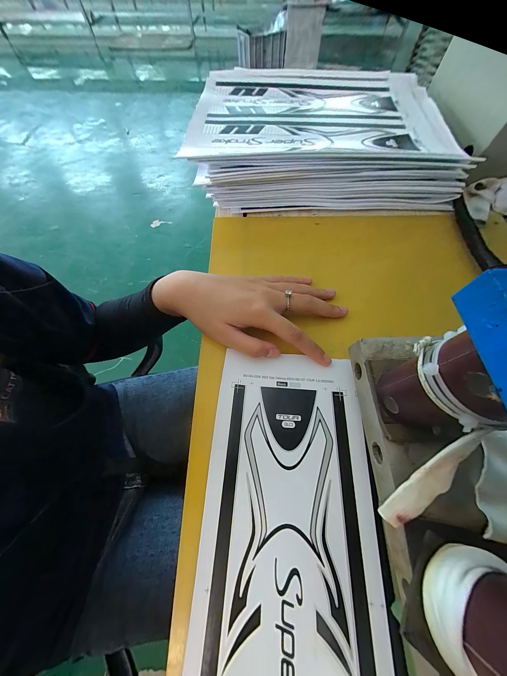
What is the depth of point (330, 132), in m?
0.292
